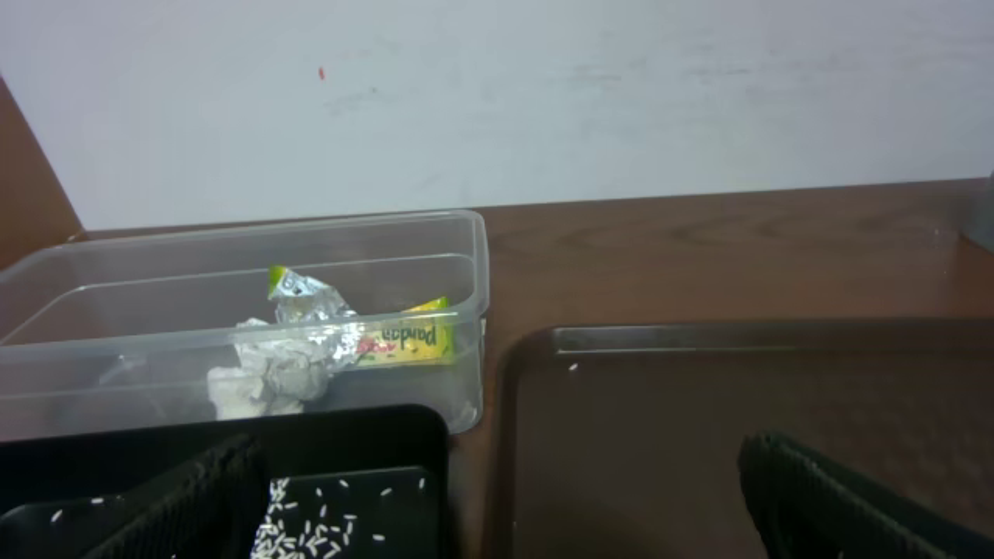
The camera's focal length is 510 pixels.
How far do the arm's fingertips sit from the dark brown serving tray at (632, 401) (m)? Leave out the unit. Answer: 0.250
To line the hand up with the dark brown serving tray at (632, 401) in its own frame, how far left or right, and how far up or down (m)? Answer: right 0.085; down 0.142
